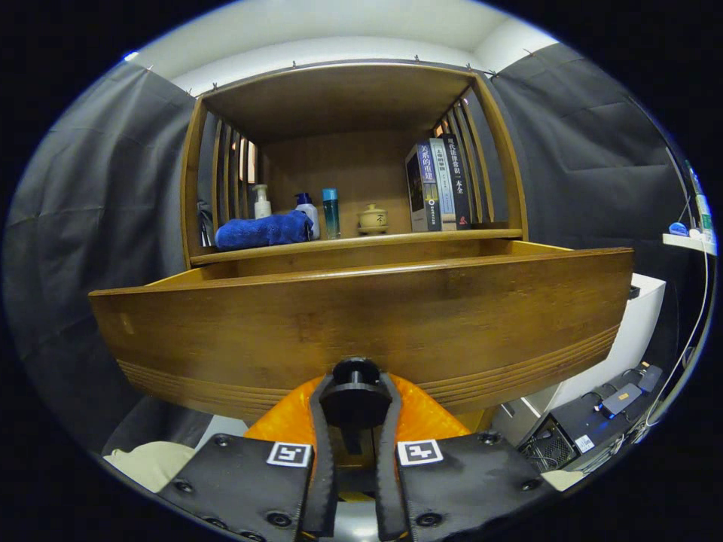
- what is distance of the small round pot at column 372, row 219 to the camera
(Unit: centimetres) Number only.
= 60.5
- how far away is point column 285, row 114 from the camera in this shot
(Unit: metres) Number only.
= 0.483
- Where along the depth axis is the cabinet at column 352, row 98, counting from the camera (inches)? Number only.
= 17.3
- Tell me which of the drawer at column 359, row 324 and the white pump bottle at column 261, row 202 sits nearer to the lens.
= drawer
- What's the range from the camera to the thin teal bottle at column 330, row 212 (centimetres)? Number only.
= 61.6
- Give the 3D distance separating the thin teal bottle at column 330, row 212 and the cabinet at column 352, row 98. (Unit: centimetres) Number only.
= 34.7
